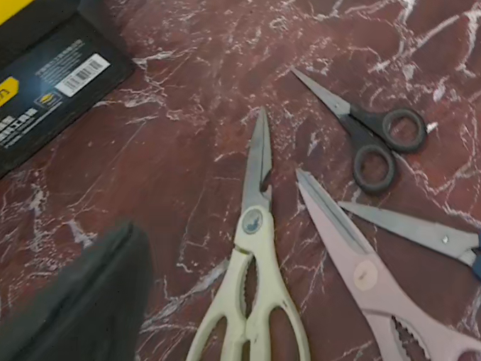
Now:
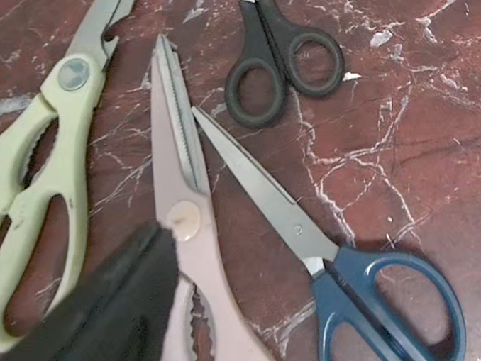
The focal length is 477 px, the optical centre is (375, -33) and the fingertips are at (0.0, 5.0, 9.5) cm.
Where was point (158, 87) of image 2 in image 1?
[311, 201]
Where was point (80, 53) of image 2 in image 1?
[251, 206]
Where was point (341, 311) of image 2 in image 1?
out of view
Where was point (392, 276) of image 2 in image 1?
out of view
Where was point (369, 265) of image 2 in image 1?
out of view
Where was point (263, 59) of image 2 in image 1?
[371, 143]
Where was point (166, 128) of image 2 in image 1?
[327, 224]
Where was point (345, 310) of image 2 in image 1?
out of view
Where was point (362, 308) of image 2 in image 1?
out of view
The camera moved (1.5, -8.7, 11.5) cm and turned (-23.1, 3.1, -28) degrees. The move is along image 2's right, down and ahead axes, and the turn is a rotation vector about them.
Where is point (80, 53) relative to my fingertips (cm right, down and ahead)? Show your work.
Match in image 1: (251, 206)
Lens distortion: small, but non-square pixels can throw off triangulation
Estimated depth ≈ 25.2 cm
Right of the camera ≈ -15.6 cm
Down from the camera ≈ 4.3 cm
Offset = (right, down, depth) - fingertips = (-15.6, 4.3, 25.2) - (0.0, 5.0, 9.5) = (-15.6, -0.7, 15.7) cm
If I closed now, would that point be between the fingertips? no
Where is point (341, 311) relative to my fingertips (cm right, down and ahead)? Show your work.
Match in image 1: out of view, so can't triangulate
Estimated depth ≈ 21.8 cm
Right of the camera ≈ -1.6 cm
Down from the camera ≈ 14.7 cm
Offset = (right, down, depth) - fingertips = (-1.6, 14.7, 21.8) - (0.0, 5.0, 9.5) = (-1.6, 9.7, 12.3) cm
If I closed now, would that point be between the fingertips? no
